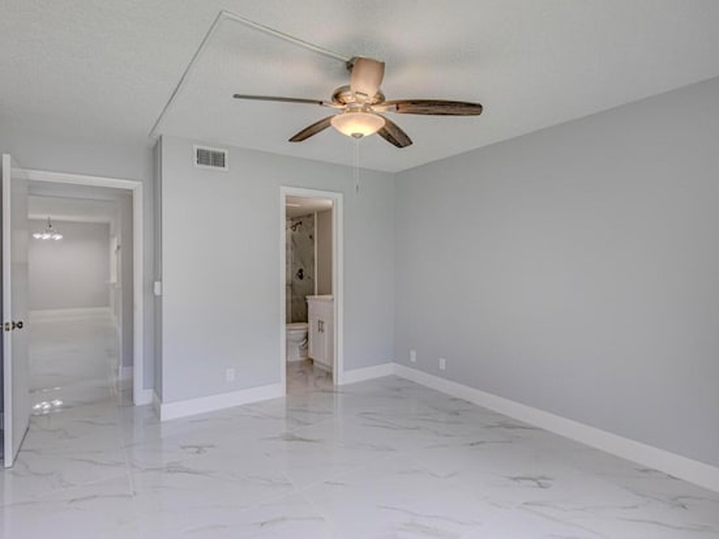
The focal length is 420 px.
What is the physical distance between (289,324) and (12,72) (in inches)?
177

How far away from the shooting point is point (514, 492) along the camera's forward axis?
2.53 meters

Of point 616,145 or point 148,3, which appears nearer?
point 148,3

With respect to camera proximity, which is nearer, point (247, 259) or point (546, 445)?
point (546, 445)

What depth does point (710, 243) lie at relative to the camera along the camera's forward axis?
2.60 m

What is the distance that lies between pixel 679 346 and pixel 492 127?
2053 millimetres

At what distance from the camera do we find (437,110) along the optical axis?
7.52 feet

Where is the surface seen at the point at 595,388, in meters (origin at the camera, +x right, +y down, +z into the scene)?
(1.77, 0.89, 3.17)

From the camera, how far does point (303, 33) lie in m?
2.04

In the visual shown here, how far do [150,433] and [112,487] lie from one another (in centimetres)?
86

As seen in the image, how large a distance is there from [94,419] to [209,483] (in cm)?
178

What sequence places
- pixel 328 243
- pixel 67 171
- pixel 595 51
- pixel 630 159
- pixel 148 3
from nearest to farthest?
pixel 148 3
pixel 595 51
pixel 630 159
pixel 67 171
pixel 328 243

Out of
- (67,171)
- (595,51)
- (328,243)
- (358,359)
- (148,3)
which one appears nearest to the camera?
(148,3)

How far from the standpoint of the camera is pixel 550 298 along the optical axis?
3485 millimetres

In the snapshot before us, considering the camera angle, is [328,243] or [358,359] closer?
[358,359]

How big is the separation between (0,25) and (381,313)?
4.06 meters

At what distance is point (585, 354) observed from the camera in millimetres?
3232

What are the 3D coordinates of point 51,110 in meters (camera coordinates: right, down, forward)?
(-2.25, -1.16, 3.04)

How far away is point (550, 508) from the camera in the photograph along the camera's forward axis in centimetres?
237

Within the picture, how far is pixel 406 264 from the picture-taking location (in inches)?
196

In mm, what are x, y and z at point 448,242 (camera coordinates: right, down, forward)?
(933, -288, 4425)

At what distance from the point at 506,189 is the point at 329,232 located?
3219 mm

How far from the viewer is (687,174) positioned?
2694mm
